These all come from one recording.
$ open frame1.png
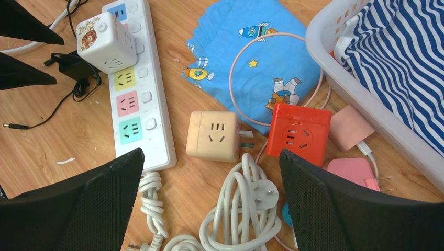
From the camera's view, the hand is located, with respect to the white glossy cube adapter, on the right.
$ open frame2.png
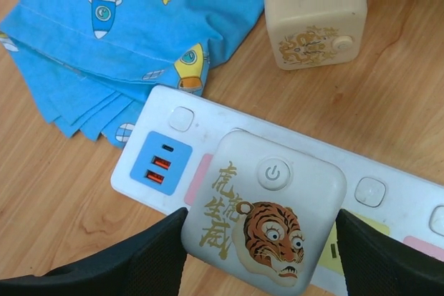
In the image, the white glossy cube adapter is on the right.
